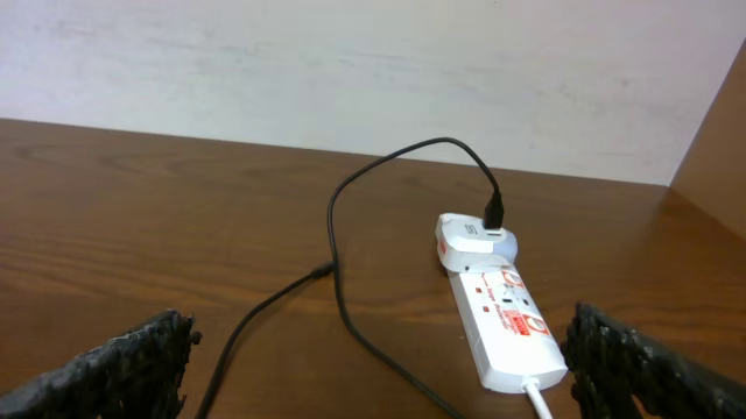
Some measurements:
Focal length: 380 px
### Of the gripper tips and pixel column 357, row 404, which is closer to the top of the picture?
The gripper tips.

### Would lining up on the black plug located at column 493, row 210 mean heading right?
Yep.

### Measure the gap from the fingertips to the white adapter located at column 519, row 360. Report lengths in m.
0.22m.

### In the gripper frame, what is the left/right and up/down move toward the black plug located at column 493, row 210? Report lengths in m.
Right 0.11m, then down 0.08m.

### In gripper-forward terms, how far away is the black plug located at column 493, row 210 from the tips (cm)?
25cm.

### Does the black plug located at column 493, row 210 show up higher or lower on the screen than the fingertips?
Higher.

